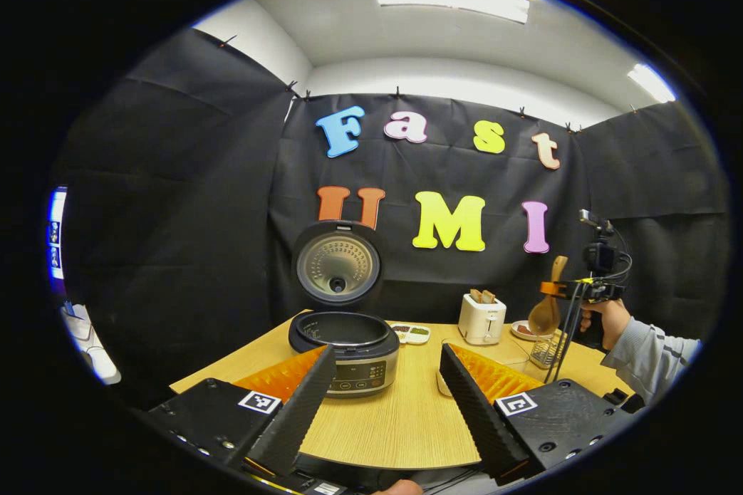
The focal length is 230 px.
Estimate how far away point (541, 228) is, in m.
0.925
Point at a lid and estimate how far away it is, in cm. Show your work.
Location: (336, 263)
Endpoints: (293, 263), (381, 263)
Span in the image = 381 - 293 = 88 px
Actual span: about 21.2 cm
Distance from the camera = focal length * actual span / span in the image = 230 * 21.2 / 88 = 55.4 cm
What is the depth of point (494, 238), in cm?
97.3
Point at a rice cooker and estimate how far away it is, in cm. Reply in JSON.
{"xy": [345, 346], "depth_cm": 36.8}
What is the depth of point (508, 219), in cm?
96.4
